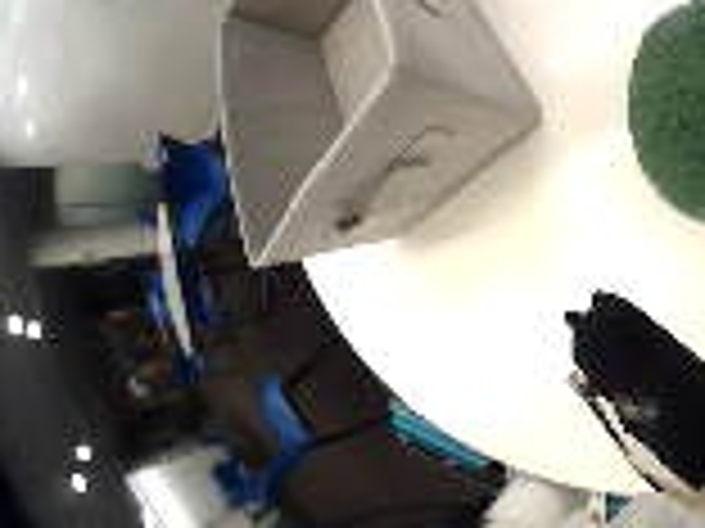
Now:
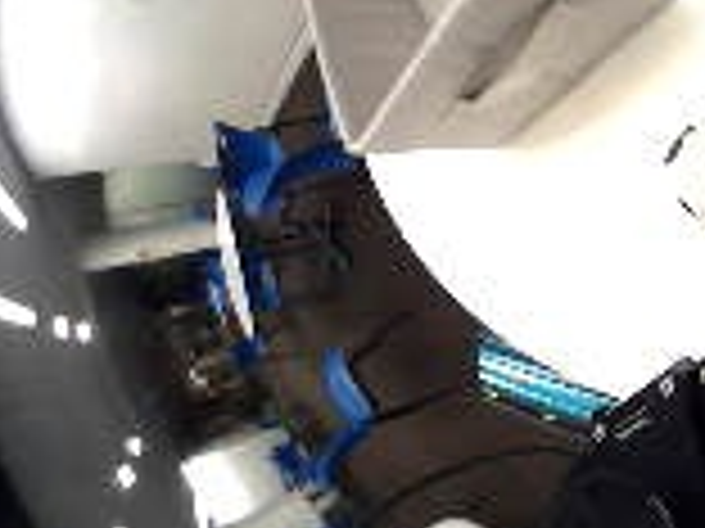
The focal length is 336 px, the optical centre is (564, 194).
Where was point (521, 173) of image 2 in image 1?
[411, 264]
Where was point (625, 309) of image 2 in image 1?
[496, 391]
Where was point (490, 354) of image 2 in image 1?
[399, 405]
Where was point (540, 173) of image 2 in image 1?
[425, 267]
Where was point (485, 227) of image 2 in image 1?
[384, 304]
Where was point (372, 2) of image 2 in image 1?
[284, 90]
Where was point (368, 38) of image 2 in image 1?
[275, 134]
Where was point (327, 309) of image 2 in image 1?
[263, 329]
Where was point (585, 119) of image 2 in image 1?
[461, 226]
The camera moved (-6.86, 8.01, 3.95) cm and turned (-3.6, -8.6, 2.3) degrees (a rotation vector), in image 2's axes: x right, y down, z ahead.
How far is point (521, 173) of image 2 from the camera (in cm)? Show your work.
In image 1: (411, 264)
Lens distortion: too large to triangulate
Estimated depth ≈ 33.3 cm
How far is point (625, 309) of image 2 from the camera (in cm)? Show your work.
In image 1: (496, 391)
Lens distortion: too large to triangulate
Estimated depth ≈ 29.2 cm
